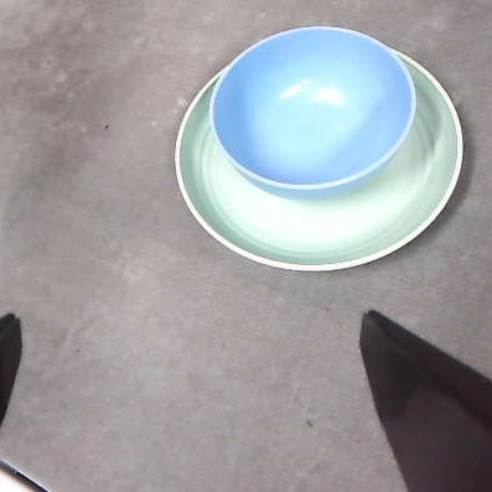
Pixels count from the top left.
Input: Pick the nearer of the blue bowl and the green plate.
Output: The green plate.
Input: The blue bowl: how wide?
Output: 5.2 inches.
